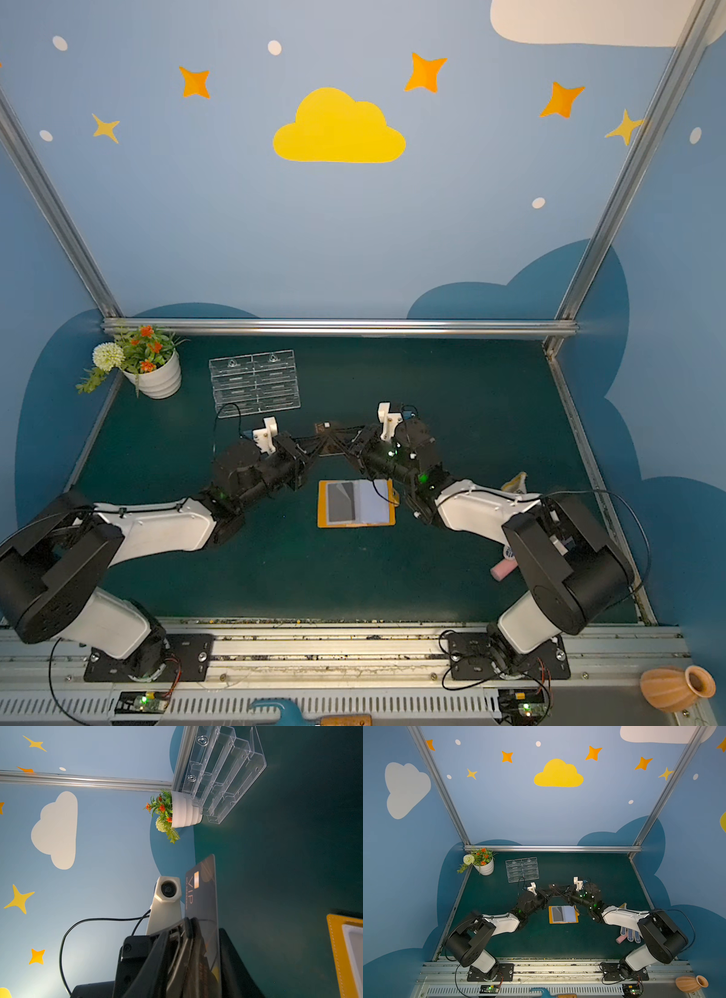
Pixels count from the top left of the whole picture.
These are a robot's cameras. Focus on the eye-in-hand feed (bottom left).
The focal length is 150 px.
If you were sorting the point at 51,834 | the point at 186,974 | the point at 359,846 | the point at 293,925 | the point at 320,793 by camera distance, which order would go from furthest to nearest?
the point at 51,834 > the point at 293,925 > the point at 320,793 > the point at 359,846 > the point at 186,974

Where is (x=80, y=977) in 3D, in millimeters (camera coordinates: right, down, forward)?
(-390, 417, 645)

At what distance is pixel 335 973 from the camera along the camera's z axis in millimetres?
170

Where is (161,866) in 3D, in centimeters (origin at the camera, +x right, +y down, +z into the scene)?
(-9.2, 1.4, 72.1)

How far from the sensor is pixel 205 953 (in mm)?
82

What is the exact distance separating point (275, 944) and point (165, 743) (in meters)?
0.608

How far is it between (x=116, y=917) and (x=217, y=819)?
0.560 meters

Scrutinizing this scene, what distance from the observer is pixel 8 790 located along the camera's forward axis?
0.630m

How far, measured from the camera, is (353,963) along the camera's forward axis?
0.148 meters

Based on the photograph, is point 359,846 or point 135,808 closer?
point 359,846

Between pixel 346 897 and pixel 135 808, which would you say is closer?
pixel 346 897

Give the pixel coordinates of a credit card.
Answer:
(201, 890)

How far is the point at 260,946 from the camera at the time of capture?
288mm

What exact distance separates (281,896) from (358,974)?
0.327ft

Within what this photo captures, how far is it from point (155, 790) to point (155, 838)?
222mm

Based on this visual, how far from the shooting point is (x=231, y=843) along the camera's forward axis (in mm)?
374

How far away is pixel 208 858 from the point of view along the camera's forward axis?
0.089 m

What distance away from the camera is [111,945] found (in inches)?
26.31
